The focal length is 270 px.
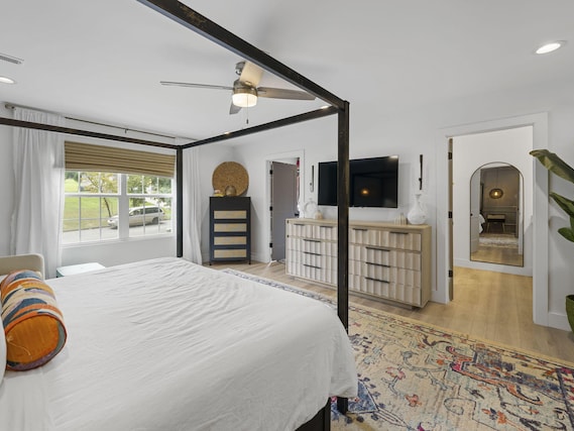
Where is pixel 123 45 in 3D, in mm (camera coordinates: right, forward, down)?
(-1237, 1993, -1279)

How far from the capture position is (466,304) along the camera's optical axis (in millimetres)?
3375

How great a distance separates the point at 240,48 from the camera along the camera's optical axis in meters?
0.98

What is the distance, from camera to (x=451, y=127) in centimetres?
331

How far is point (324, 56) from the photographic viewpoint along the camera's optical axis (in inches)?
87.7

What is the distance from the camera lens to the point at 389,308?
3.26 metres

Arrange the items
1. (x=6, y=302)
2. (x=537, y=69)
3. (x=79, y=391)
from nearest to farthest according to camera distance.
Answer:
(x=79, y=391) → (x=6, y=302) → (x=537, y=69)

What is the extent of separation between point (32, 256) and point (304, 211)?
339 centimetres

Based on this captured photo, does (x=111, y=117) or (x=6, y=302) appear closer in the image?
(x=6, y=302)

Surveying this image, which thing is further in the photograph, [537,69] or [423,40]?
[537,69]

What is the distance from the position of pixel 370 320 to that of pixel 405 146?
7.41 feet

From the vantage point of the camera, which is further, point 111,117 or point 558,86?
point 111,117

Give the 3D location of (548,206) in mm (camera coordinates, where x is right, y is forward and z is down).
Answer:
(2557, 2798, -89)

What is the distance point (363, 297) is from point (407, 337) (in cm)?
109

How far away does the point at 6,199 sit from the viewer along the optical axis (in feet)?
10.3

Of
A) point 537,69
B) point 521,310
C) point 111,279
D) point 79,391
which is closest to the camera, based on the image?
point 79,391

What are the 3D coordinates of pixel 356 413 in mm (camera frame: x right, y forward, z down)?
(407, 1629, 1169)

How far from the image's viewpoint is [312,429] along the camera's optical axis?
4.20 ft

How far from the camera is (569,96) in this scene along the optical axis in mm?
2693

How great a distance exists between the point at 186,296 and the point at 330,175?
312cm

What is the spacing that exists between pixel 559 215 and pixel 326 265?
8.13ft

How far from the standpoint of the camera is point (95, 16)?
5.49ft

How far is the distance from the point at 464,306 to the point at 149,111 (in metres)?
4.57
